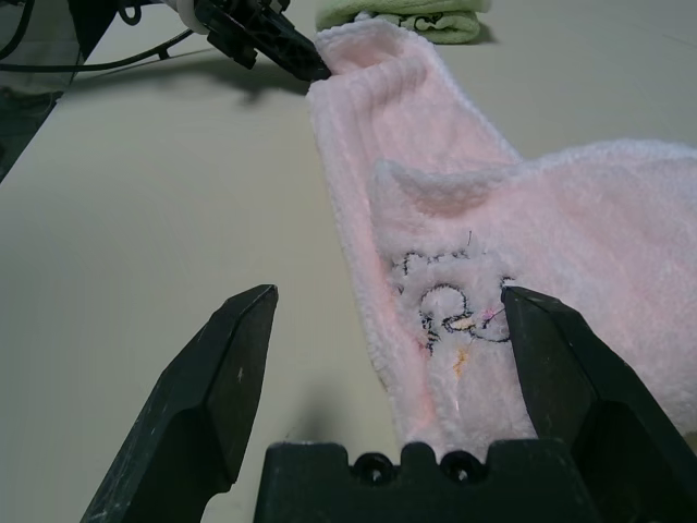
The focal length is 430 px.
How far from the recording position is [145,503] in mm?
64

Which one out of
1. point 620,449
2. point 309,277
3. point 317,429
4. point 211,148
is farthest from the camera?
point 211,148

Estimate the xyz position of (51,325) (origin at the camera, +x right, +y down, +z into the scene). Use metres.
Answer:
(-0.121, 0.026, 0.175)

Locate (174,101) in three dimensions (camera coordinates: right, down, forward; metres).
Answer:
(-0.136, -0.129, 0.340)

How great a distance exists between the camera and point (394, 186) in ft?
0.573

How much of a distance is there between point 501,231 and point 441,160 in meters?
0.093

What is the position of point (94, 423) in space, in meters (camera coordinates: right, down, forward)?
(-0.085, 0.054, 0.144)

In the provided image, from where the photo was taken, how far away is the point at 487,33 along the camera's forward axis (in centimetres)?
45.6

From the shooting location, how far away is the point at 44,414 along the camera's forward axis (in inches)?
5.77

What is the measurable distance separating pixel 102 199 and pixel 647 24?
0.571 meters

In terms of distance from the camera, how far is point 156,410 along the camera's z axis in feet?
0.244

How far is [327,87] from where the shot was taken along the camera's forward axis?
29.9 cm

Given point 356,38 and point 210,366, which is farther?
point 356,38

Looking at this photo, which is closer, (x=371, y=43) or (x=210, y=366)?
(x=210, y=366)

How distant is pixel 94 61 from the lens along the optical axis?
41.2cm

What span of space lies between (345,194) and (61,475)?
16.6cm

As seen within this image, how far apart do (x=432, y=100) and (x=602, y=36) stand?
0.922 ft

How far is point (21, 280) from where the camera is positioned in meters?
0.194

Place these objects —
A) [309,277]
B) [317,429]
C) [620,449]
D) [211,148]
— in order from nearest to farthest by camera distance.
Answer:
[620,449]
[317,429]
[309,277]
[211,148]

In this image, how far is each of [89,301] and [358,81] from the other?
0.696 feet

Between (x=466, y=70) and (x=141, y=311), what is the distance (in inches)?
13.18

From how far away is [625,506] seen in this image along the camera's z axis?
0.071 meters

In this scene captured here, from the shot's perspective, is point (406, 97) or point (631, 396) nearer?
point (631, 396)
